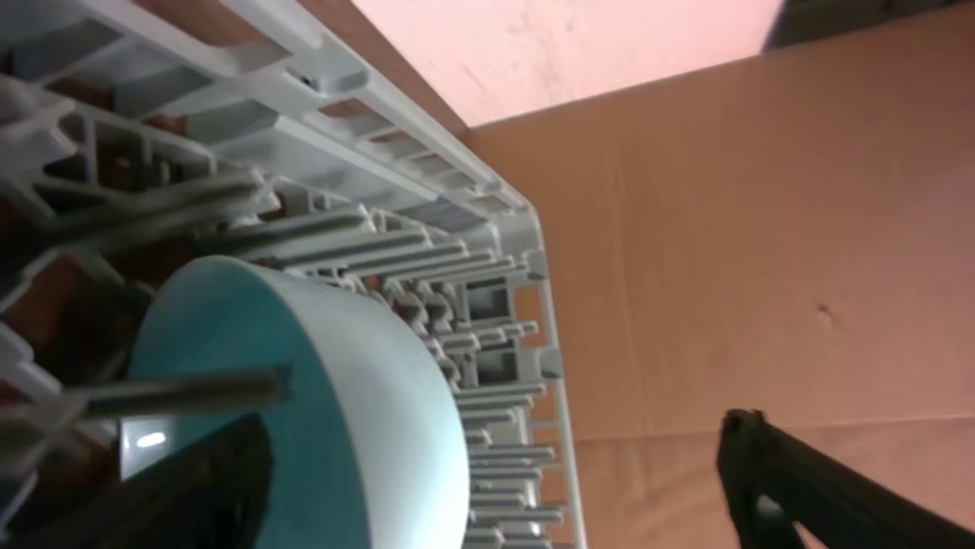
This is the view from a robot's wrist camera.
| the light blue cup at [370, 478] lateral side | left |
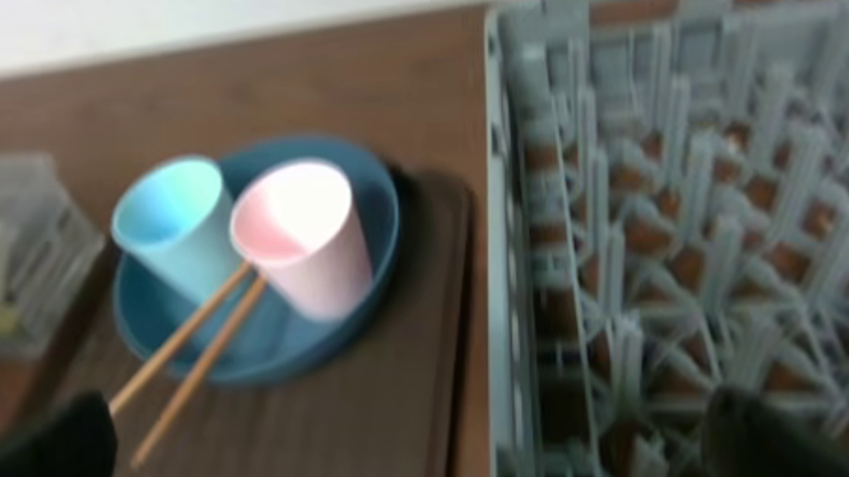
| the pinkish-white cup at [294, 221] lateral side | left |
